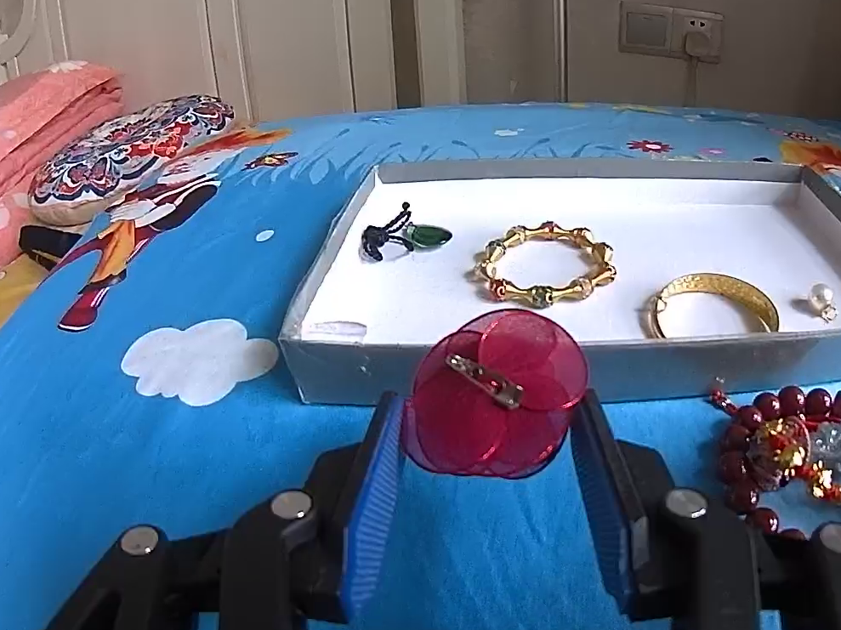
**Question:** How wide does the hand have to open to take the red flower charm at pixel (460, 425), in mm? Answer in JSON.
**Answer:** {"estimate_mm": 38}

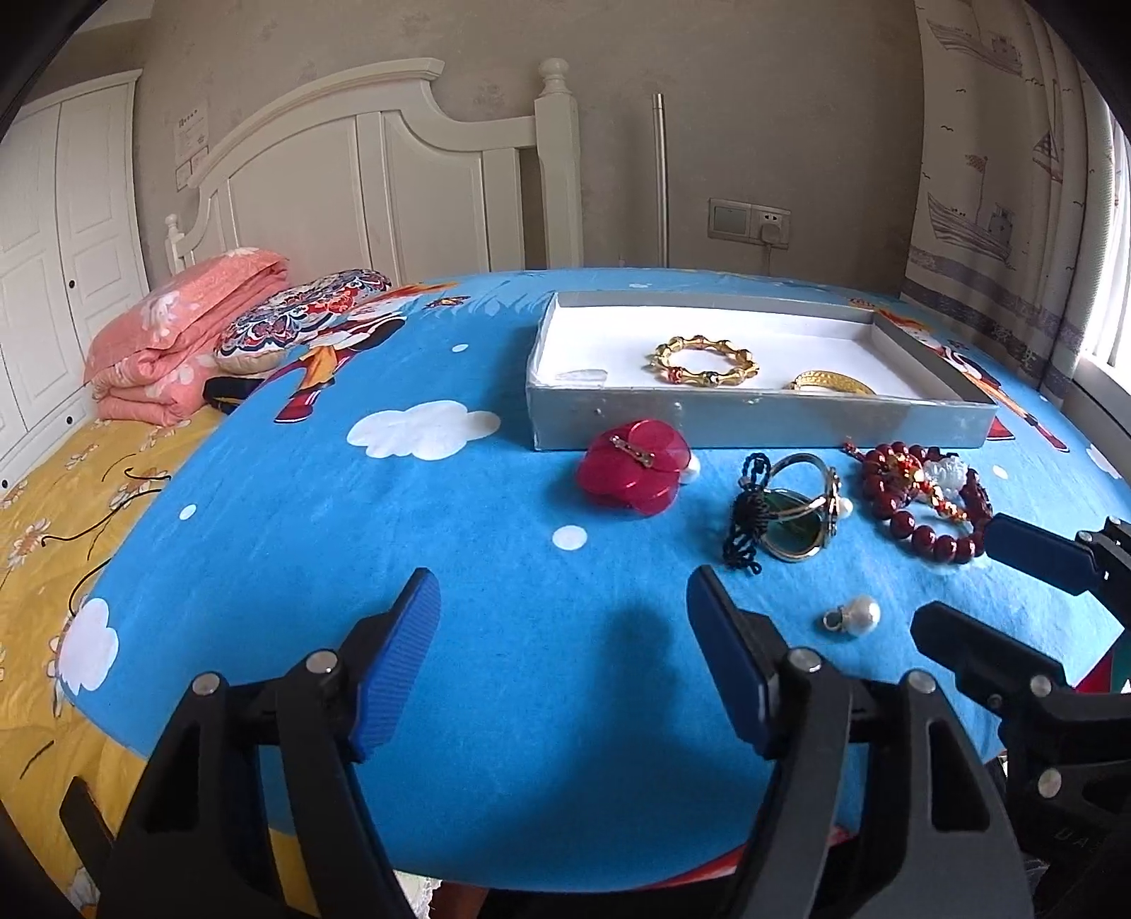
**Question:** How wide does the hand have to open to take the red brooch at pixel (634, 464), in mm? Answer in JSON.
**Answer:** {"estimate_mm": 39}

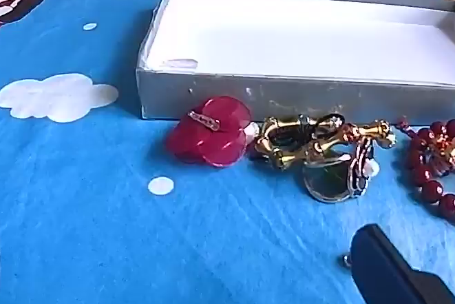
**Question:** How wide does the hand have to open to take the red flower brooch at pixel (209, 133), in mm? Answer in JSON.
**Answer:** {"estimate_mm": 38}

